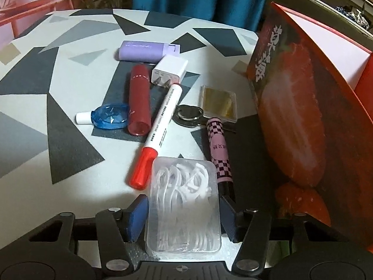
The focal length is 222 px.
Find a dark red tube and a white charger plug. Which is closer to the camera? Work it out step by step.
Dark red tube: at (138, 100), depth ~ 22.0 cm
White charger plug: at (169, 71), depth ~ 25.3 cm
Comparison: 22.0 < 25.3
Closer: dark red tube
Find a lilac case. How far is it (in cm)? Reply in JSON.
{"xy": [142, 51], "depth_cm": 28.5}
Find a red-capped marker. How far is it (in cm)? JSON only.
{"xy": [157, 128], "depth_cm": 21.1}
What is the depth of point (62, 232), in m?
0.074
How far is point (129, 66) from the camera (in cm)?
28.8
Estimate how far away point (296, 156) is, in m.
0.168
